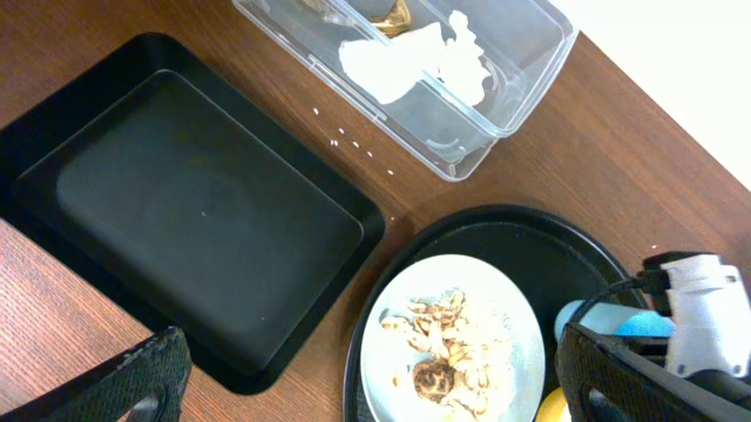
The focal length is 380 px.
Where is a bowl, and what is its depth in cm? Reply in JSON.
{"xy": [447, 273], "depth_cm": 37.3}
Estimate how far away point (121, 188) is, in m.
0.320
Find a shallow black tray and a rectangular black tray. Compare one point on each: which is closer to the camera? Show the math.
Shallow black tray: at (556, 263), depth: about 42.7 cm
Rectangular black tray: at (176, 198), depth: about 33.0 cm
Comparison: 33.0 < 42.7
Answer: rectangular black tray
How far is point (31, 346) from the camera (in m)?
0.278
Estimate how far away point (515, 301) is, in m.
0.381
